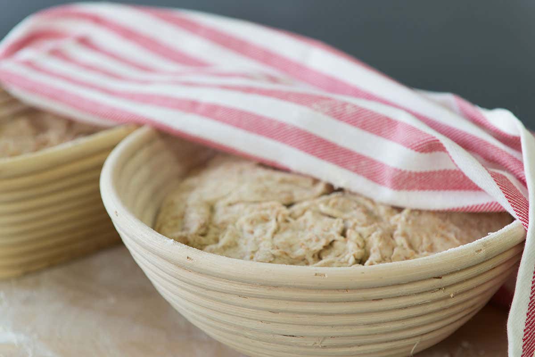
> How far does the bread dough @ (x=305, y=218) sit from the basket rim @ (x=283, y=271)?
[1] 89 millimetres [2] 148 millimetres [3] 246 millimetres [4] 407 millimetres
1
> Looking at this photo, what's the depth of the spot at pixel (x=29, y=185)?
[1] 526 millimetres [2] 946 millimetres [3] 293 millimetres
1
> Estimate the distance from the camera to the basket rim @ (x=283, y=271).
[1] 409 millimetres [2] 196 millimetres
1
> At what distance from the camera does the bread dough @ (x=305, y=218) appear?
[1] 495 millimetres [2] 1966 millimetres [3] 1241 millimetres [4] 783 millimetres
1
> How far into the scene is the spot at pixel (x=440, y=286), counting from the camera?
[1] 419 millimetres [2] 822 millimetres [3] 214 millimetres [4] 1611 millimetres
1
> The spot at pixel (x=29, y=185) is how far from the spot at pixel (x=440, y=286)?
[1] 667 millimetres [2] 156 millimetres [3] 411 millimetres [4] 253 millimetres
4
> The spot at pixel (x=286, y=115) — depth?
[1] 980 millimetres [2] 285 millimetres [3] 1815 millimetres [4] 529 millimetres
4
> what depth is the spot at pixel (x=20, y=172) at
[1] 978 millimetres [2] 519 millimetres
2
